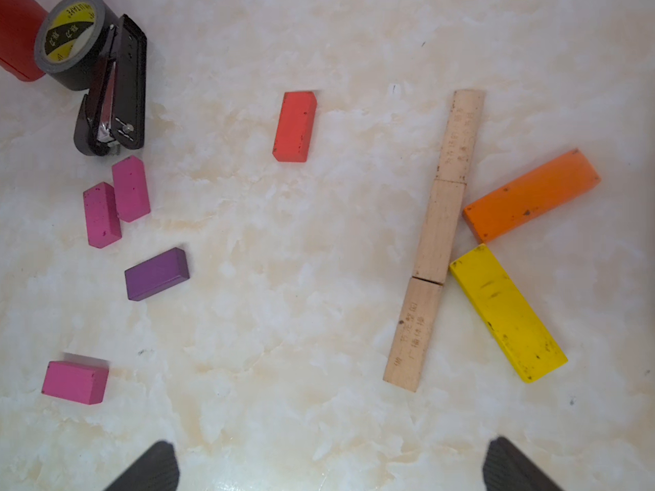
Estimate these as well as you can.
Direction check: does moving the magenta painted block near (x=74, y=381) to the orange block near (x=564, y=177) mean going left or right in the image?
Right
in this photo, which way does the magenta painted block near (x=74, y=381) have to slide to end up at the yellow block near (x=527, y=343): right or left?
Right
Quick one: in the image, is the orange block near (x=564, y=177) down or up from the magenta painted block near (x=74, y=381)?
Up
